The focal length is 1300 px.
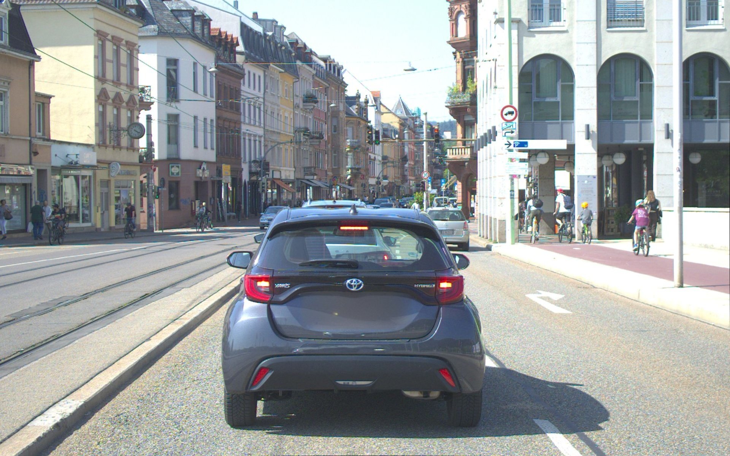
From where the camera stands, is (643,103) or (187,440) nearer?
(187,440)

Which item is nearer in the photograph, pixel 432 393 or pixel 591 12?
pixel 432 393

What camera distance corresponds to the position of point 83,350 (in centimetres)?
1272

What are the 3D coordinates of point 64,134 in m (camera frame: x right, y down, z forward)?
(-15.81, -4.70, 69.19)

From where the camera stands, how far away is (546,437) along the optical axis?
8480 millimetres

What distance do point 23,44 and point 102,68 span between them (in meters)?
11.5

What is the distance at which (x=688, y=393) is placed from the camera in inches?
424

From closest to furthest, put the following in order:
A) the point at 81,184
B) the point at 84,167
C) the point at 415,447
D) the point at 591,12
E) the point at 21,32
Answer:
the point at 415,447, the point at 591,12, the point at 21,32, the point at 84,167, the point at 81,184

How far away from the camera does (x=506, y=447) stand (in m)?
8.20

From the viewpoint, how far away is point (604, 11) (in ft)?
154

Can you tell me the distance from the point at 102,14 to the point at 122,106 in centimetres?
539

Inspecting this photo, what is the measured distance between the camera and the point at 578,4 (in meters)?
47.2

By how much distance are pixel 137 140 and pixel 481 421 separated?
67589mm

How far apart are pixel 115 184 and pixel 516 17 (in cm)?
3058

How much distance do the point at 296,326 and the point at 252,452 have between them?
2.86 ft

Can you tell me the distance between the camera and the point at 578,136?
47445mm

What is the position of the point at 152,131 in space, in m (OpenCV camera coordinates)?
(-11.50, -4.99, 71.24)

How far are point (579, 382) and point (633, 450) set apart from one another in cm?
308

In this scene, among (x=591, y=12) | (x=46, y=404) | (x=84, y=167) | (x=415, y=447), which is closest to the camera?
(x=415, y=447)

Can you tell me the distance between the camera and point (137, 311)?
1754 cm

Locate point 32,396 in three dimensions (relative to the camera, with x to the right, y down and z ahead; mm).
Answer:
(-2475, 1291, 9779)

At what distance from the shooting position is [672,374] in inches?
469

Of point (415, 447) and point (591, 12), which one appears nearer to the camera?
point (415, 447)
